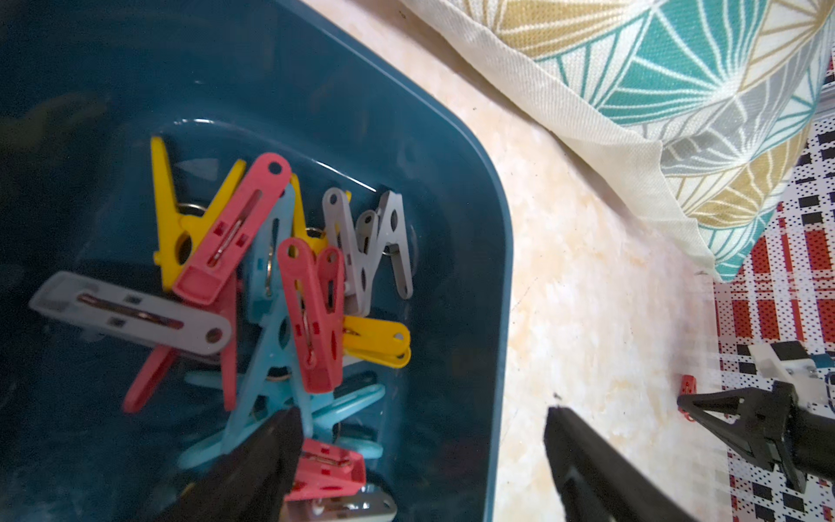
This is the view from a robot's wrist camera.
Q: Determine the axial distance between the fingertips and the yellow clothespin at (375, 339). (Unit: centimetres) Digits only.
A: 3.5
Q: Are the gripper fingertips closer than 28 cm to the pillow at (676, 89)? Answer yes or no.
A: yes
Q: How far are the fingers' ends from the red clothespin at (311, 278)? (Unit: centimetres) Digits only.
A: 6.1
Q: Does reaching the yellow clothespin at (375, 339) mean moving the hand left or right?
A: left
